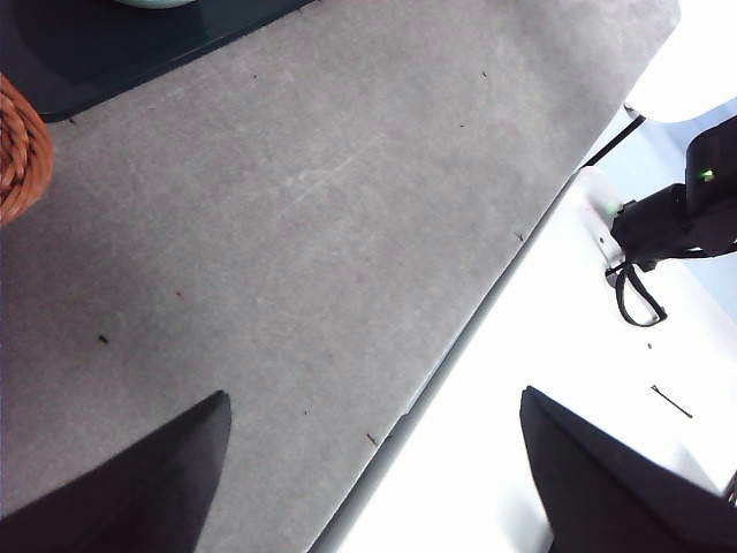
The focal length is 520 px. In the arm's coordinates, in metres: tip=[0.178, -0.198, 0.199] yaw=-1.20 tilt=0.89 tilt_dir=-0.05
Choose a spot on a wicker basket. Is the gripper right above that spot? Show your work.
Wicker basket: at (27, 149)
Going straight down, the gripper lands at: (224, 466)
Error right in the picture ≈ -0.107 m
Error up in the picture ≈ 0.112 m
Picture right, in the arm's axes = (cos(yaw), sin(yaw)) = (cos(-1.20), sin(-1.20)) = (0.362, -0.932)
Picture up, in the arm's axes = (-sin(yaw), cos(yaw)) = (0.932, 0.362)
Move = error right × picture right + error up × picture up = -0.107 × (0.362, -0.932) + 0.112 × (0.932, 0.362) = (0.066, 0.140) m
Target = tip + move = (0.178, -0.198) + (0.066, 0.140) = (0.244, -0.058) m
Length of the move = √(0.066² + 0.140²) = 0.155 m
Lined up (within 0.02 m)? 0.155 ≥ 0.02, so no
